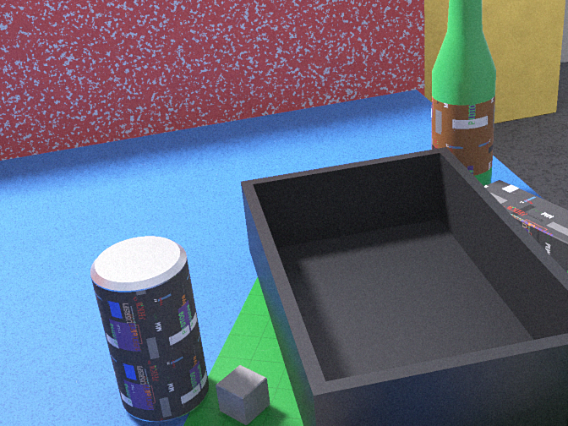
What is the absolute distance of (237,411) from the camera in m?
0.557

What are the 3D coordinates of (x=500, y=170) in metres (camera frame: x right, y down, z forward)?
(0.238, -0.047, 0.869)

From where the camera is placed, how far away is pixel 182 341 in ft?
1.777

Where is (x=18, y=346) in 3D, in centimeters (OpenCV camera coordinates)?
(-22.5, 11.3, 66.5)

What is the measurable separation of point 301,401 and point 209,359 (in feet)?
0.371

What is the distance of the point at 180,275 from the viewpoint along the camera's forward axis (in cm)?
52.5

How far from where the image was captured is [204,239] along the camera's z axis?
0.794 m

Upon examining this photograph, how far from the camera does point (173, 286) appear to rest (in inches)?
20.52

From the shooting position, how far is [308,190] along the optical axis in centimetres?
73.7

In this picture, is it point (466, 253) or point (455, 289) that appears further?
point (466, 253)

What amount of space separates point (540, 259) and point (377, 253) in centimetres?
18.8

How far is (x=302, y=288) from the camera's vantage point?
0.695 m

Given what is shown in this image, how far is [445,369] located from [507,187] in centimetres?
32.2

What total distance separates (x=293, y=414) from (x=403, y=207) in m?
0.274

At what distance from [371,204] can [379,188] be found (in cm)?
1.8

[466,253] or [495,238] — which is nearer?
[495,238]

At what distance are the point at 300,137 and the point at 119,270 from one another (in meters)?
0.510

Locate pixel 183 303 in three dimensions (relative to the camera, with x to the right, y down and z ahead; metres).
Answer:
(-0.068, 0.061, 0.534)

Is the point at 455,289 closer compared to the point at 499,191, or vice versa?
the point at 455,289

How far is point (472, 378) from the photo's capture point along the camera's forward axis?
1.602 ft

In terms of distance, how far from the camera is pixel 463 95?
2.418 ft
